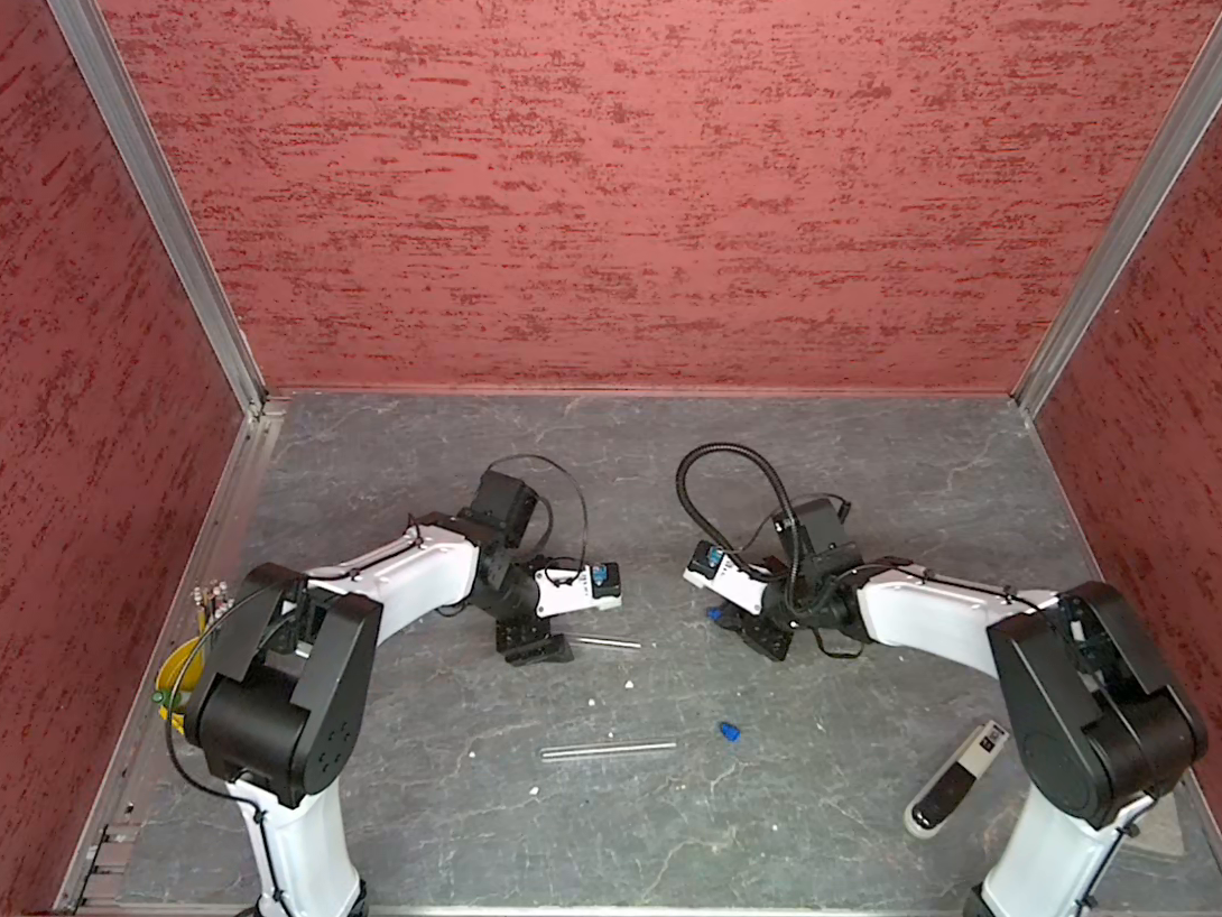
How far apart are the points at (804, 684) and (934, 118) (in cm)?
66.7
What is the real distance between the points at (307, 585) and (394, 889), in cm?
42.2
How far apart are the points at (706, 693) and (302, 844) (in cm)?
49.6
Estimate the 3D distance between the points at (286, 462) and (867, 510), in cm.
81.6
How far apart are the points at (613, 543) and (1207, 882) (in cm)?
72.4
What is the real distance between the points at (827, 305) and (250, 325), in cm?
82.6
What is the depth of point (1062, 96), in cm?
91.0
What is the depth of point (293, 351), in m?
1.211
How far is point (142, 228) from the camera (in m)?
0.988
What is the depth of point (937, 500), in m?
1.117
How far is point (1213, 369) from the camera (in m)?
0.905
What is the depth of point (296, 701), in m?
0.501
